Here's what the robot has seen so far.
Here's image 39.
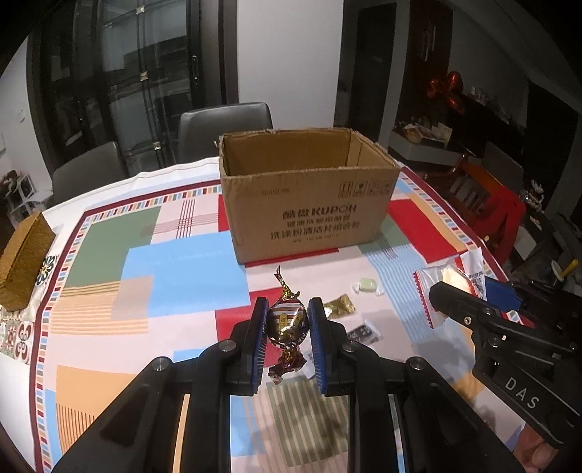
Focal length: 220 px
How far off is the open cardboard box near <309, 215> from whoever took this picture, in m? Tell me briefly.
Estimated at 0.286 metres.
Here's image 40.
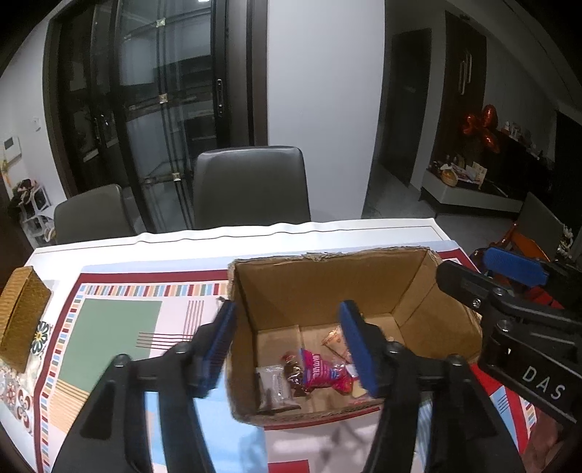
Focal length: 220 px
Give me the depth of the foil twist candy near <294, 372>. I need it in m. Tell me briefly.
About 0.242 metres.
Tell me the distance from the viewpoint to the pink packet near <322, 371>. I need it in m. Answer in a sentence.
It's roughly 0.232 metres from the lens.
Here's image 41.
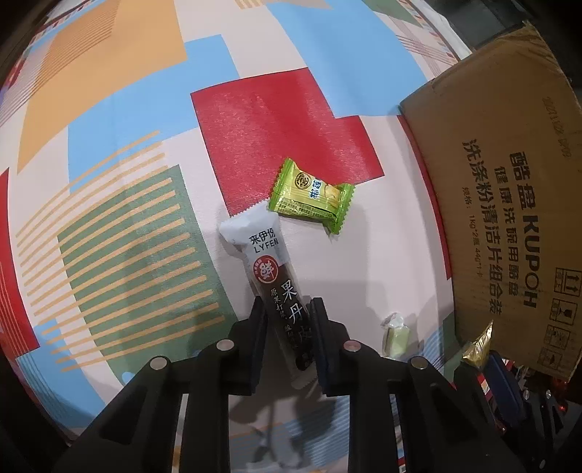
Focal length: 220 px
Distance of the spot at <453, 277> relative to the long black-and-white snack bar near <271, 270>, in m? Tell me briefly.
Straight line: 0.167 metres.
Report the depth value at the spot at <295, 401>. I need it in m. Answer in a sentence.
It's 0.134 metres away.
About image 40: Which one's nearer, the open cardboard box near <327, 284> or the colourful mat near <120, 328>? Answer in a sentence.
The open cardboard box is closer.
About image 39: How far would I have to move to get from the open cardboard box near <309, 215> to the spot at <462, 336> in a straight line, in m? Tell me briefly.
Somewhere around 0.299 metres.
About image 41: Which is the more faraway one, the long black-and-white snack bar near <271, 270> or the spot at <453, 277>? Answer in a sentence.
My answer is the spot at <453, 277>.
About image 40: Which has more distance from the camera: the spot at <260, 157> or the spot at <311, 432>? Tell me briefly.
The spot at <260, 157>, I'd say.
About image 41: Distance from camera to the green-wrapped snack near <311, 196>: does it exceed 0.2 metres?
No
